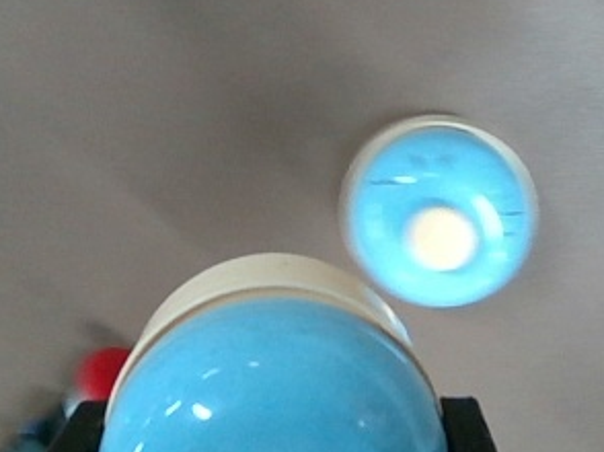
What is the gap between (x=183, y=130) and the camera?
28.9 centimetres

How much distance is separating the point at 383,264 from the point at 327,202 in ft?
0.135

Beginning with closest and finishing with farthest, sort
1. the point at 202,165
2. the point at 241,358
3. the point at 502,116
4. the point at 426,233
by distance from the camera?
the point at 241,358, the point at 426,233, the point at 502,116, the point at 202,165

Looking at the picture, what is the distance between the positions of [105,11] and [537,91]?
155mm

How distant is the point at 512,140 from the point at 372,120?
0.160 ft

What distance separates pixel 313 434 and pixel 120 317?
8.13 inches

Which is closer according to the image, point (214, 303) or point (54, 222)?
point (214, 303)

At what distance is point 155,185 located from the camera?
0.973 ft

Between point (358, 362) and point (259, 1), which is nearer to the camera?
point (358, 362)

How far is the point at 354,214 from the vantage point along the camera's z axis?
26.1cm

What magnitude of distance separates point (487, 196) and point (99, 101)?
14.5 cm

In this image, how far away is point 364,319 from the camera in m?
0.135

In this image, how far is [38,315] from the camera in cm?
31.9

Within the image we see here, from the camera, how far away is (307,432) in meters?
0.120

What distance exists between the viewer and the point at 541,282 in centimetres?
28.2

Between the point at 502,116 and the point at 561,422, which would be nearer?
the point at 502,116

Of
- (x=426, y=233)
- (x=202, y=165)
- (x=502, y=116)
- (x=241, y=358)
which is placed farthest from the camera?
(x=202, y=165)

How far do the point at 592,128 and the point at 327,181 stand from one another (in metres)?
0.093

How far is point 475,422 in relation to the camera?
14.5 centimetres

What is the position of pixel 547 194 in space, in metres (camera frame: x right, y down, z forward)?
(0.085, -0.011, 0.273)

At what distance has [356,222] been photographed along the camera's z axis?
26.0 cm

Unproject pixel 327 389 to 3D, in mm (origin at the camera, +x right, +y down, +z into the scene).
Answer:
(4, 24, 122)

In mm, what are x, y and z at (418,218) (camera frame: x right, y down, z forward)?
(35, -3, 241)
